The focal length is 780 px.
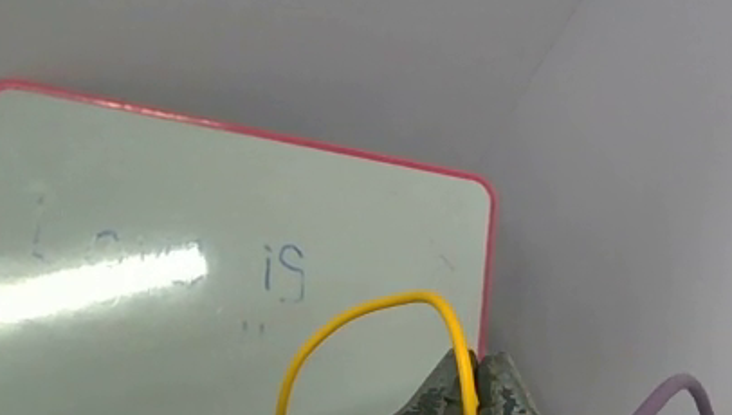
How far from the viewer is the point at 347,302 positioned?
0.680 meters

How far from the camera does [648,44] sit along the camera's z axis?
766 millimetres

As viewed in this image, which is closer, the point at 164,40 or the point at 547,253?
the point at 164,40

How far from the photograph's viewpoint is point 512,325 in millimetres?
936

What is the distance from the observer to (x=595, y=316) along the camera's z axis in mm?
834

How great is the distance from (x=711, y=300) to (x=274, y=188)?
1.399 ft

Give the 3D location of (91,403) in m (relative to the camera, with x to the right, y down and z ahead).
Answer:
(-0.198, 0.145, 0.606)

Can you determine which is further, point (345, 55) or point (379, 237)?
point (345, 55)

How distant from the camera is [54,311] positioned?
1.998ft

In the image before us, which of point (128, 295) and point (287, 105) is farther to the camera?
point (287, 105)

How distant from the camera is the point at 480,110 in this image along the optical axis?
893mm

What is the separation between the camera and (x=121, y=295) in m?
0.625

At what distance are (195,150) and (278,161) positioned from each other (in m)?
0.065

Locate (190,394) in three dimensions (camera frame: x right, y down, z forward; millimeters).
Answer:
(-133, 146, 629)

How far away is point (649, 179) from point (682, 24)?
0.511ft

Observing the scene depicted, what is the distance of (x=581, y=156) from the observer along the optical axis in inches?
33.06

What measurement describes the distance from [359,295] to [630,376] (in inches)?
12.93
